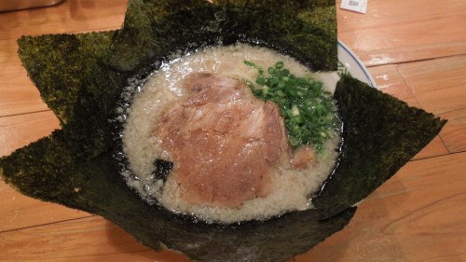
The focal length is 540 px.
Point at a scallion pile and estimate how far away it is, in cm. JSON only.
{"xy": [297, 104], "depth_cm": 42.3}
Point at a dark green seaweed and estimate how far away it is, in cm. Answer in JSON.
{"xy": [372, 142], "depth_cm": 38.2}
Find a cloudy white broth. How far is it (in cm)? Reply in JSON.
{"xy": [219, 139], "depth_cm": 39.1}
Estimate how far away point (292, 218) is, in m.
0.378
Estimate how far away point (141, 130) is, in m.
0.417
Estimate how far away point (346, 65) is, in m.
0.436
